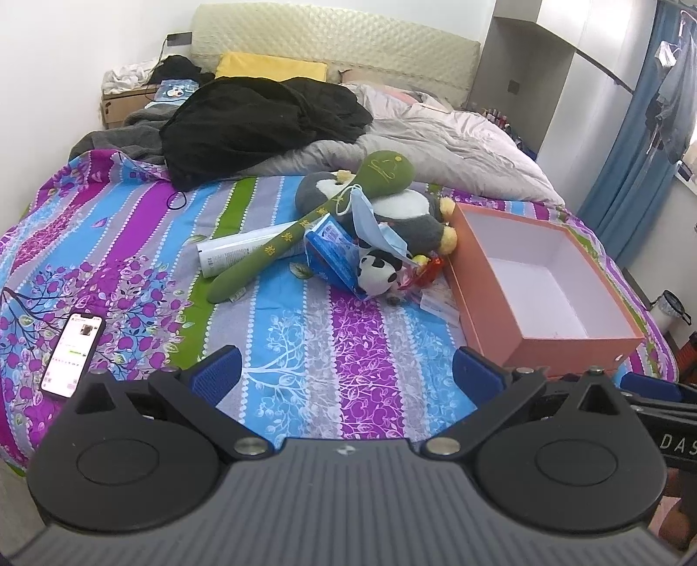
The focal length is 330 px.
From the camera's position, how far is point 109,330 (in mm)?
392

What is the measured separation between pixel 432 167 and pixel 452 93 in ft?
4.896

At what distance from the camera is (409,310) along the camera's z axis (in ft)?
1.737

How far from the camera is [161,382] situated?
79 mm

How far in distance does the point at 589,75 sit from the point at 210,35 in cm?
243.9

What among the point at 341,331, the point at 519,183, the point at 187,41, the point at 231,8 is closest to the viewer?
the point at 341,331

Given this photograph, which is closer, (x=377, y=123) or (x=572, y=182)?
(x=377, y=123)

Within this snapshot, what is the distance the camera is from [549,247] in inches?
26.32

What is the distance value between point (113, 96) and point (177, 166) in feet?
4.716

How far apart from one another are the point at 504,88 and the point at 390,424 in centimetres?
239.4

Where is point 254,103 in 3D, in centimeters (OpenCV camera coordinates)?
(-23.2, -42.6, 70.8)

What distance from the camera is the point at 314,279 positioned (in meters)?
0.552

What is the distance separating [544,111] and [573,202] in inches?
32.00

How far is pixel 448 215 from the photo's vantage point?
0.634m

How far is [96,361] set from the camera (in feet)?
1.154

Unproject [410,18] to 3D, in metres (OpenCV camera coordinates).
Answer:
(0.399, -1.635, 1.577)

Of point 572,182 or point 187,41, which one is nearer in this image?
point 187,41

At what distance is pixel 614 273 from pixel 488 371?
1.014m

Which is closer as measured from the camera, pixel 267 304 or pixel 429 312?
pixel 267 304

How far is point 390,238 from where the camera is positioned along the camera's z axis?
0.522m

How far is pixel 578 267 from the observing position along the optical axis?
585mm

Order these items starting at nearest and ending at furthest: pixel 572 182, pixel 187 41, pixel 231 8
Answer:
pixel 231 8, pixel 187 41, pixel 572 182

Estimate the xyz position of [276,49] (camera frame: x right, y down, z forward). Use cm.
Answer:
(-43.6, -138.5, 162.6)
